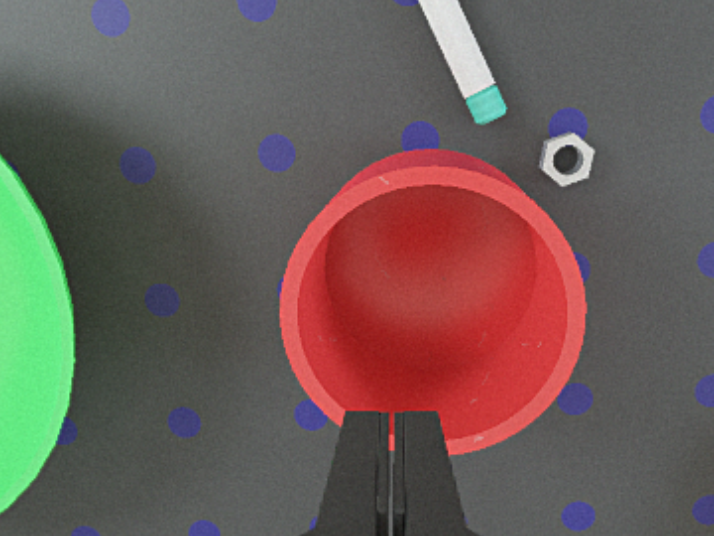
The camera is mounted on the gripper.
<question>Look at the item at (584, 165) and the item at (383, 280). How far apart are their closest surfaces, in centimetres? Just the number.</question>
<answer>0.8</answer>
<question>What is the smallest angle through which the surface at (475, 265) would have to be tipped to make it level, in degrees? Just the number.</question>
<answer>0</answer>
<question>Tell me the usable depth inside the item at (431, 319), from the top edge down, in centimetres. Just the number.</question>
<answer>4.2</answer>
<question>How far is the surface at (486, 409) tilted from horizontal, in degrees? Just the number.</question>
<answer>90</answer>
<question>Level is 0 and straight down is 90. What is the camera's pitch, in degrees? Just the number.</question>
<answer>74</answer>
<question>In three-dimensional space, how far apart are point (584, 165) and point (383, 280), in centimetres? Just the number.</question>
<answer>6.6</answer>
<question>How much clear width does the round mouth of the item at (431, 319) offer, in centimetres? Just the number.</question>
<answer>6.3</answer>
